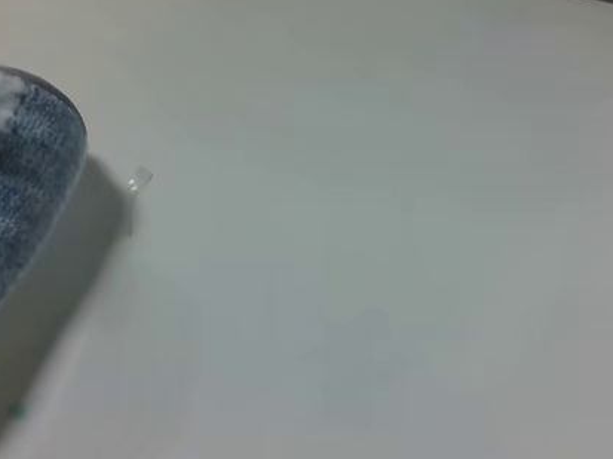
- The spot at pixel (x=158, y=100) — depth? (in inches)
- 17.1 in.
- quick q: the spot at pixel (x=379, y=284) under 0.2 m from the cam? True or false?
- False.
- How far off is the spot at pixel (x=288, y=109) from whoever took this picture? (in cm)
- 45.2 cm.
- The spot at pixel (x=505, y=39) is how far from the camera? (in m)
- 0.538 m.
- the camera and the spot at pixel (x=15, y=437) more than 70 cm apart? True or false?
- False.
